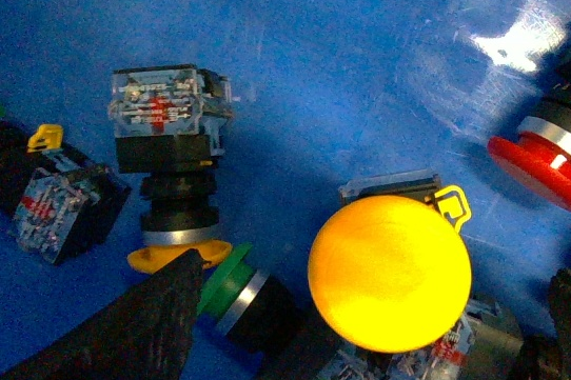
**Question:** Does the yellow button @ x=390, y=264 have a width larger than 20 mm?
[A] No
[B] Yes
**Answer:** B

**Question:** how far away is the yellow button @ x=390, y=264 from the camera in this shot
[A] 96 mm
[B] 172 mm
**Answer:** A

